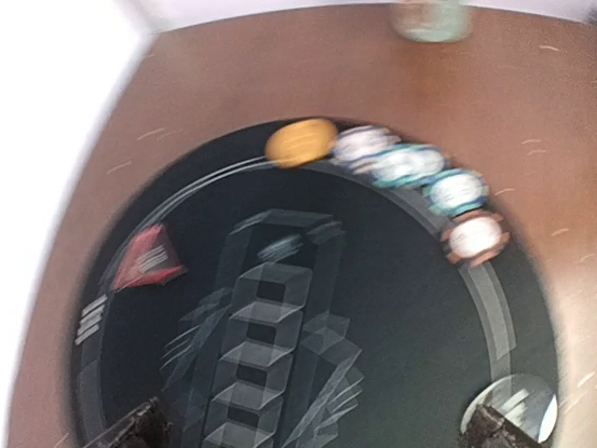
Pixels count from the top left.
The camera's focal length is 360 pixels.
How much distance separates the camera from the spot at pixel <364, 150>? In mm, please. A rough figure will do. Don't use digits.
Answer: Three hundred seventeen millimetres
Where along the depth axis is the spot at pixel <98, 132>, counting from the camera? In mm, please. A rough figure will do. Don't use digits.
Answer: Four hundred eighty-two millimetres
Find the distance between the spot at pixel <302, 360> and the camera. In mm, please. A rough figure will do. Don't use digits.
Answer: Two hundred sixty-nine millimetres
Can you see whether the spot at pixel <394, 58> or the spot at pixel <172, 98> is farther from the camera?
Answer: The spot at pixel <172, 98>
